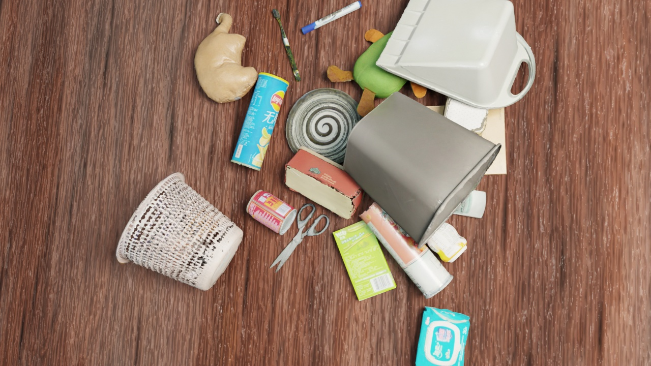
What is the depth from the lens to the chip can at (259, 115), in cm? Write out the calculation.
Opposite edges: (274, 75), (244, 166)
Physical span parallel to the image plane ≈ 21.6 cm
Span in the image = √((274 - 244)² + (166 - 75)²) = 96 px
Focal length ≈ 470 px
Distance from the camera = focal length · physical span / span in the image = 470 · 21.6 / 96 = 105.8 cm
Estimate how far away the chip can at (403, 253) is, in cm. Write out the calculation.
Opposite edges: (370, 205), (441, 290)
Physical span parallel to the image plane ≈ 22.5 cm
Span in the image = √((441 - 370)² + (290 - 205)²) = 111 px
Distance from the camera = focal length · physical span / span in the image = 470 · 22.5 / 111 = 95.3 cm
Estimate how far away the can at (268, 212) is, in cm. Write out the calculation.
Opposite edges: (250, 198), (291, 224)
Physical span parallel to the image plane ≈ 10.8 cm
Span in the image = √((291 - 250)² + (224 - 198)²) = 49 px
Distance from the camera = focal length · physical span / span in the image = 470 · 10.8 / 49 = 103.6 cm
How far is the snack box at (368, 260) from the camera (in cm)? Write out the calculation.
Opposite edges: (350, 225), (377, 294)
Physical span parallel to the image plane ≈ 15.9 cm
Span in the image = √((377 - 350)² + (294 - 225)²) = 74 px
Distance from the camera = focal length · physical span / span in the image = 470 · 15.9 / 74 = 101.0 cm
